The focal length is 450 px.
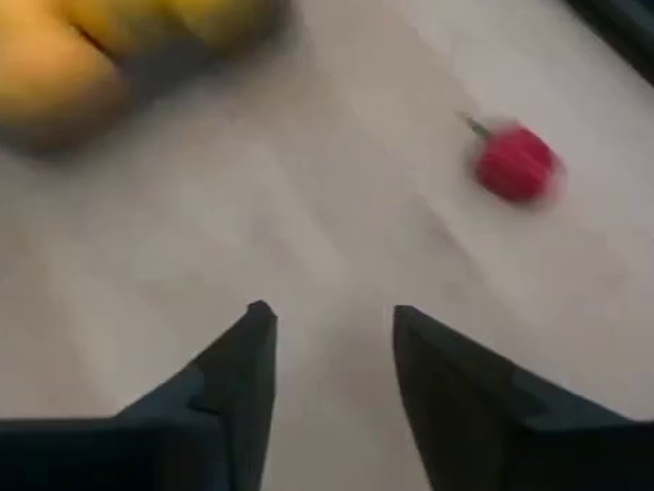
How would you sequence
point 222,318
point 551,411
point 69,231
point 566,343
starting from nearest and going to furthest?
point 551,411 → point 566,343 → point 222,318 → point 69,231

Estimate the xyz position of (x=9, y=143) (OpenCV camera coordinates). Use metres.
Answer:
(-0.200, -0.064, 0.270)

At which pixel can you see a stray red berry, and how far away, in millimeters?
(516, 161), 199 millimeters

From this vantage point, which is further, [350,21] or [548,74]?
[350,21]

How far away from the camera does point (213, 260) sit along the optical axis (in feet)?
0.75

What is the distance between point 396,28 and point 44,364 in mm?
261

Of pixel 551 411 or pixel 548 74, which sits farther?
pixel 548 74

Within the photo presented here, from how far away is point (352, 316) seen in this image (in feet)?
0.70

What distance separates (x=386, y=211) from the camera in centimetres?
22.3

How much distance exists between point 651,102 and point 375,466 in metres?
0.21

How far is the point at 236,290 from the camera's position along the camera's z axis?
0.22 metres

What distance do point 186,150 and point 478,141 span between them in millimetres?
154

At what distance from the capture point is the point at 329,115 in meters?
0.24

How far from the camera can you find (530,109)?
224 millimetres

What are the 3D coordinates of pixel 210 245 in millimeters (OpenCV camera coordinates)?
(-61, 0, 232)

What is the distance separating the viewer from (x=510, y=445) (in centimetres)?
6.3

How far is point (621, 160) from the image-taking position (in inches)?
8.33

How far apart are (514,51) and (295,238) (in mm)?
145
